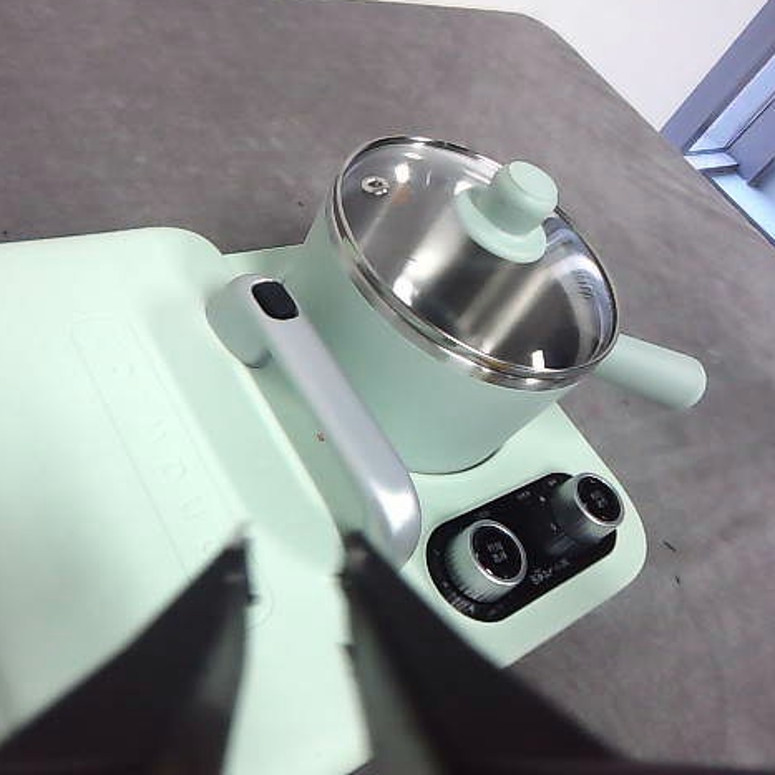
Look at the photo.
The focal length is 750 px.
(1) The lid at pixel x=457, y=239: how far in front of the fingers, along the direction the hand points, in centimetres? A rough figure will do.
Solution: 24
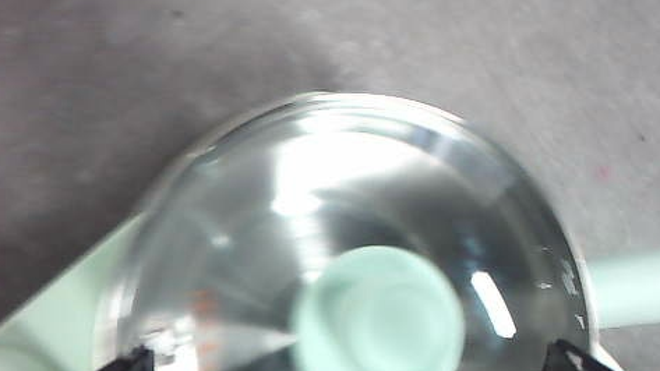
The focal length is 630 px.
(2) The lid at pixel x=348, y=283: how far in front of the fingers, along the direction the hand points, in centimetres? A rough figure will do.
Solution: 5
